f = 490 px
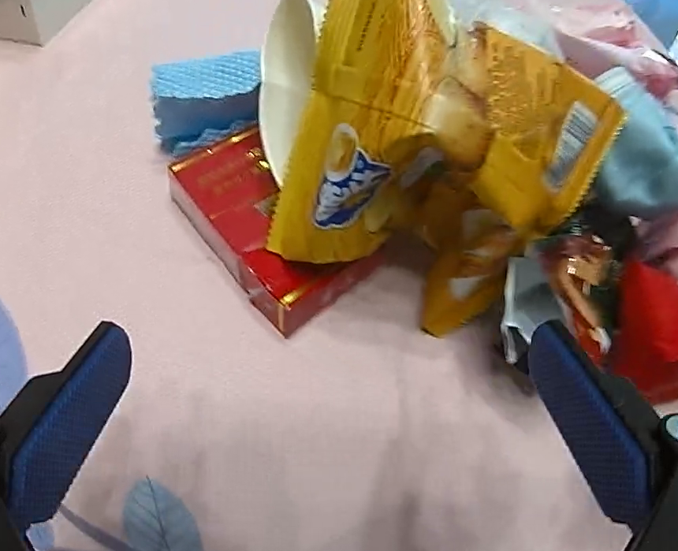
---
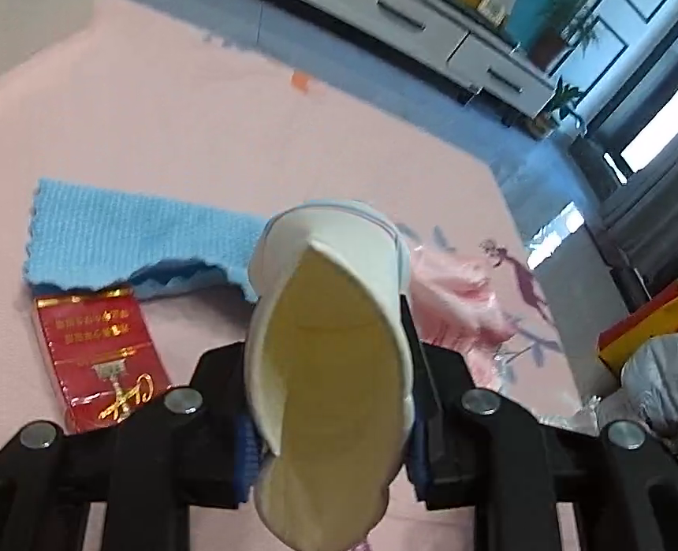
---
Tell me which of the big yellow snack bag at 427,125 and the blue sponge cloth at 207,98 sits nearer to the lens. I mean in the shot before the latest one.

The big yellow snack bag.

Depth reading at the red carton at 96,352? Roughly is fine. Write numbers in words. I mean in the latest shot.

Twenty-one centimetres.

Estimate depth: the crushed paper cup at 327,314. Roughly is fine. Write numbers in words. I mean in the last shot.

Eight centimetres.

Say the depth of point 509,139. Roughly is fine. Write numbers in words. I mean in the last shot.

Two hundred eighteen centimetres.

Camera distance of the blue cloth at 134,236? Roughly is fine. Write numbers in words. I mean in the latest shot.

Twenty-eight centimetres.

